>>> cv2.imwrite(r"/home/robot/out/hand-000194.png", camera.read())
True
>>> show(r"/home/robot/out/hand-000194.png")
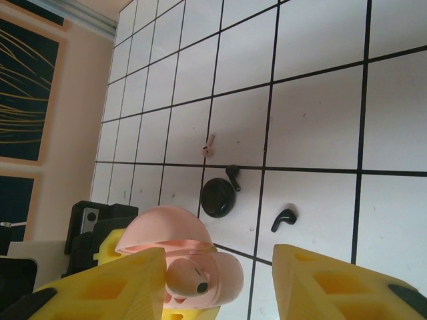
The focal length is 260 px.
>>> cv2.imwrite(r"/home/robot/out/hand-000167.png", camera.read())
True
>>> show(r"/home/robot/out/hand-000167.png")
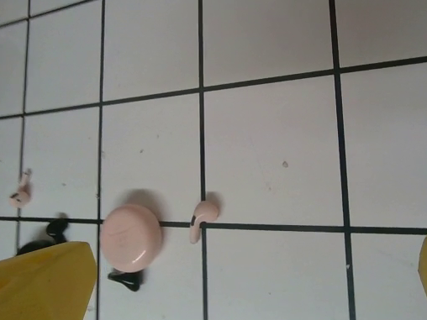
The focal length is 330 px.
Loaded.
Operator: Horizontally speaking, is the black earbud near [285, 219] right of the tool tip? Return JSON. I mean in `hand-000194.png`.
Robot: {"answer": true}
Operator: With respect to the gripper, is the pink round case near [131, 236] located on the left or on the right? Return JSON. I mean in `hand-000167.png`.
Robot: {"answer": "left"}
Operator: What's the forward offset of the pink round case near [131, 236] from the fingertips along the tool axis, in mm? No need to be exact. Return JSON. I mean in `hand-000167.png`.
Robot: {"answer_mm": 112}
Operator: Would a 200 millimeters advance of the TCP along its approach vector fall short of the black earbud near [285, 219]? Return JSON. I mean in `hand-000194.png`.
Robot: {"answer": false}
